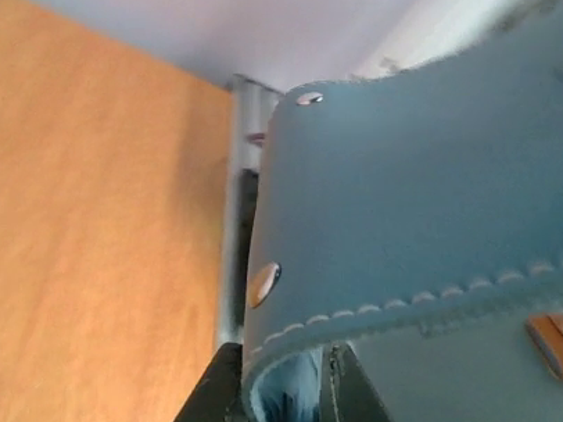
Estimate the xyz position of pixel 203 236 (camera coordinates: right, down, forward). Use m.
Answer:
(-0.072, 0.023, 0.502)

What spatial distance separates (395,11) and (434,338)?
1.347 ft

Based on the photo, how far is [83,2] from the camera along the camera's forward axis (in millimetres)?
653

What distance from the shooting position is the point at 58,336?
0.367 metres

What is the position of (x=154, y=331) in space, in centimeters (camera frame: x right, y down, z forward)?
(-9.4, 8.9, 40.8)

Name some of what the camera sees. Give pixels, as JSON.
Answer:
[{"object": "card holder", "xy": [492, 200]}]

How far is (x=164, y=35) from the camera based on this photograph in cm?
69.1

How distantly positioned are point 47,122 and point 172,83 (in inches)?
7.53

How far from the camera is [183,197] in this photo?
52.5 cm

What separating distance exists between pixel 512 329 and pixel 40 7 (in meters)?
0.676

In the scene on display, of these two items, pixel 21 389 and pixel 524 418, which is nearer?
pixel 21 389

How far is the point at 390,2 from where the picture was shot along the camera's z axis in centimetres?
68.5

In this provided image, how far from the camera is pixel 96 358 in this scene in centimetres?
37.0

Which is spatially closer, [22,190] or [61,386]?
[61,386]

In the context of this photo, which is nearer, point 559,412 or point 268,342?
point 268,342

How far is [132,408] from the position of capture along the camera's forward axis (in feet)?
1.181

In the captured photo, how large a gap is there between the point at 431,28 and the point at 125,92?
0.348m

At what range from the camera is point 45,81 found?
1.761ft
